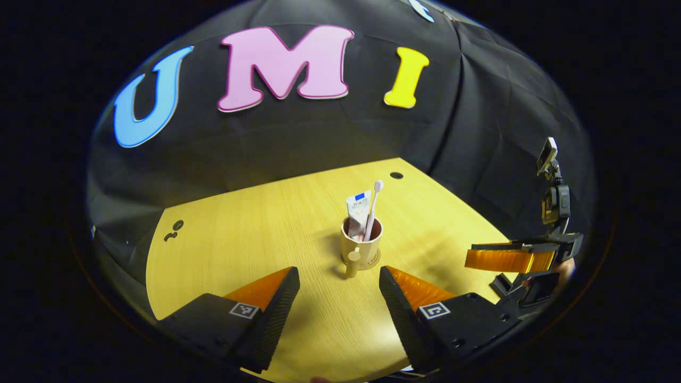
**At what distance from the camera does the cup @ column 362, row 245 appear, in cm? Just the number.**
28.8

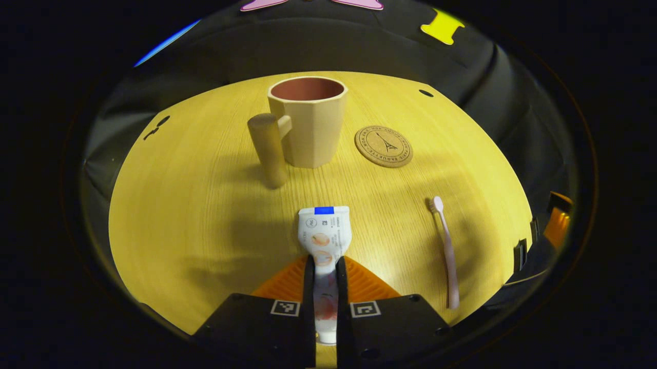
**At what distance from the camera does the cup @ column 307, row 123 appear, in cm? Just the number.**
14.5

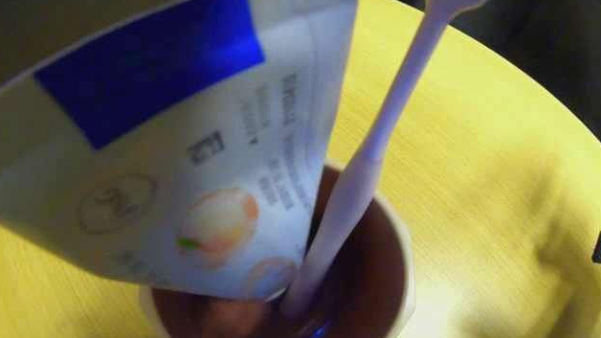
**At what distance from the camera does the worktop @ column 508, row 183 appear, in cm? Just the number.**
25.6

